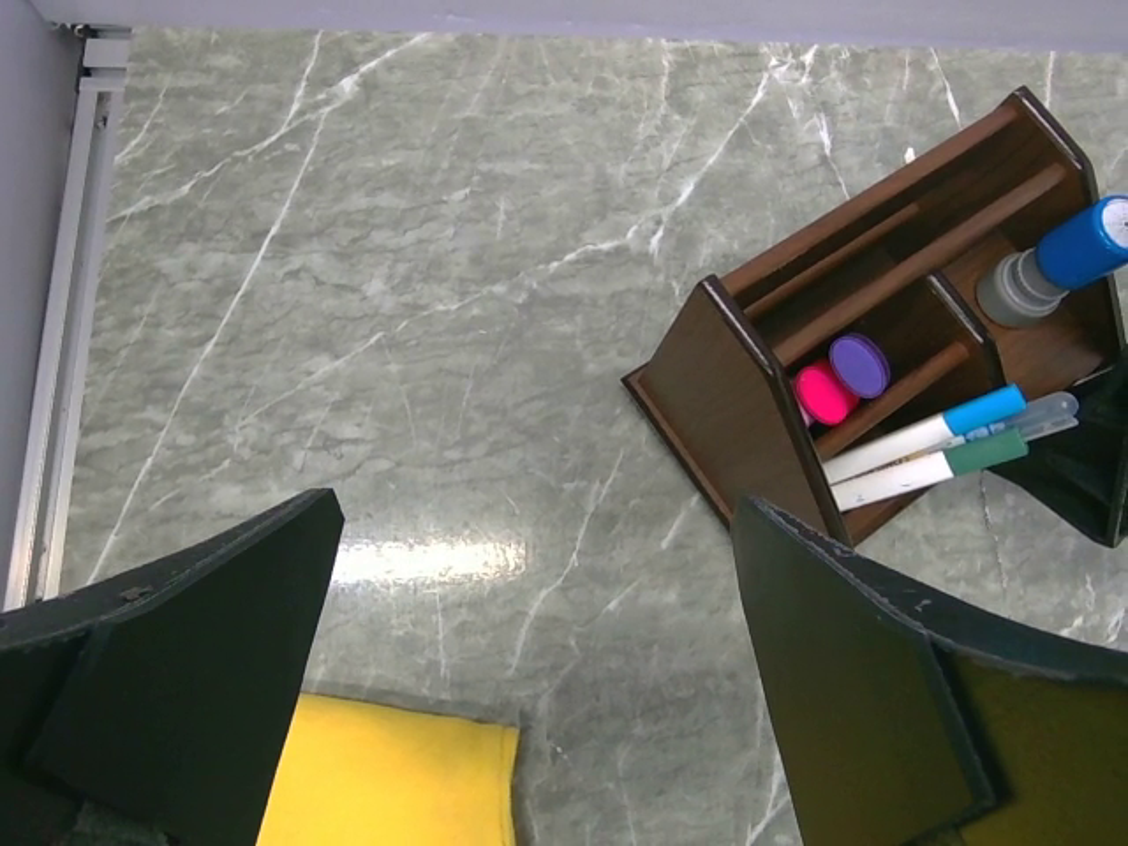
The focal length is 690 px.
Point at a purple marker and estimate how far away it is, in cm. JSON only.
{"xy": [859, 365], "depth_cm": 26.0}
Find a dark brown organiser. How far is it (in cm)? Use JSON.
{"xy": [996, 180], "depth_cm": 33.0}
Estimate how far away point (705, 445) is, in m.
0.341
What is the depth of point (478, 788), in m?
0.305
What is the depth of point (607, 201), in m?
0.426
